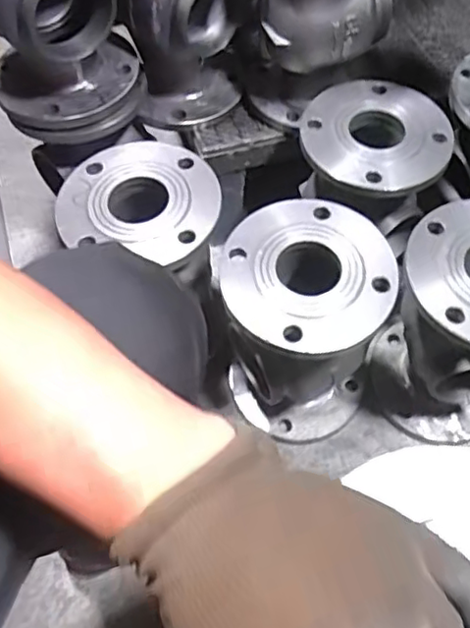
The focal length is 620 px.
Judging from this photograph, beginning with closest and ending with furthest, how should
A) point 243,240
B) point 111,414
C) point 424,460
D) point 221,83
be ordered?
point 111,414
point 424,460
point 243,240
point 221,83

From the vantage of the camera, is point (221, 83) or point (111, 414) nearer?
point (111, 414)

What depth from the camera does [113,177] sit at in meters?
0.670

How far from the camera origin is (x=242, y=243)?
639mm

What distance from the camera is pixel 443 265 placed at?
2.062 feet

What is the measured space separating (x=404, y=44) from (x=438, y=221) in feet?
1.448

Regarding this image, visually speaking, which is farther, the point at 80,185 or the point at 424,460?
the point at 80,185

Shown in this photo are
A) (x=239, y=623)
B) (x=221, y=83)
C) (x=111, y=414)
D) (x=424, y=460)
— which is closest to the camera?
(x=239, y=623)

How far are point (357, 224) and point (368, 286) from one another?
2.83 inches

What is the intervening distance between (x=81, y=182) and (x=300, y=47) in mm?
302

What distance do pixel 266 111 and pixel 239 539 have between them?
657 mm

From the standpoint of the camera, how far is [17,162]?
1053 millimetres

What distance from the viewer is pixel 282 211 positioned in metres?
0.656

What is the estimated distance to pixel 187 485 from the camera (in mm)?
262

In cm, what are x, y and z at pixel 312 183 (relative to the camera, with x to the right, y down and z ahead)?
(10.4, -17.6, 82.1)

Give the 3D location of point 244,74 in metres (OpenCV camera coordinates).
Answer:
(0.014, -0.354, 0.887)

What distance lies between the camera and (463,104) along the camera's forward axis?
0.705 meters

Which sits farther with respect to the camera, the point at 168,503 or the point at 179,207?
the point at 179,207

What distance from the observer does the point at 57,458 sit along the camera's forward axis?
268 mm

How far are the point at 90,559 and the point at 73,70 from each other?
1.755ft

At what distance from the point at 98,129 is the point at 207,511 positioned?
1.878ft

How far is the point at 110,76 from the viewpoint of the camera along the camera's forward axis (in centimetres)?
74.1

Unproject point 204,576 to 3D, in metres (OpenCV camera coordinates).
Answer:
(-0.011, 0.099, 0.253)
